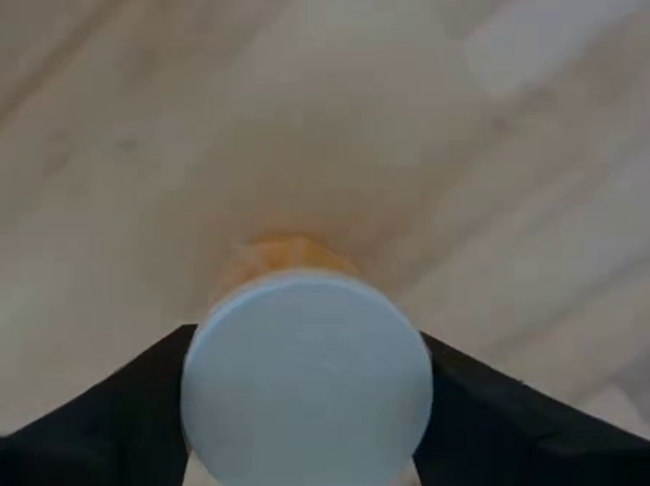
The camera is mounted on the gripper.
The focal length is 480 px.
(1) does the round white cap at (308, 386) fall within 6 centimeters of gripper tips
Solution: yes
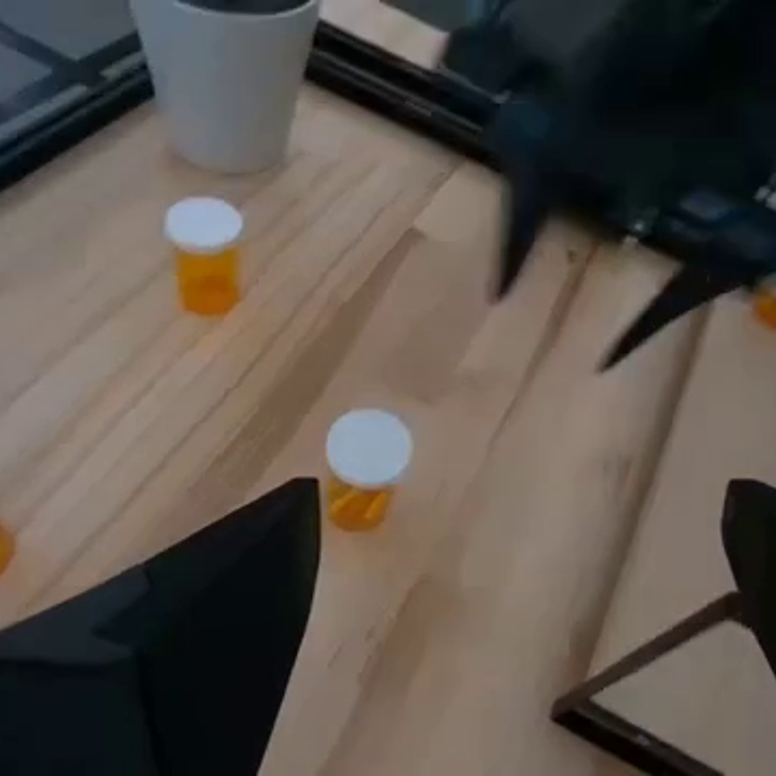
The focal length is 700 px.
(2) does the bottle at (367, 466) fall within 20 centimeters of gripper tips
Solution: no
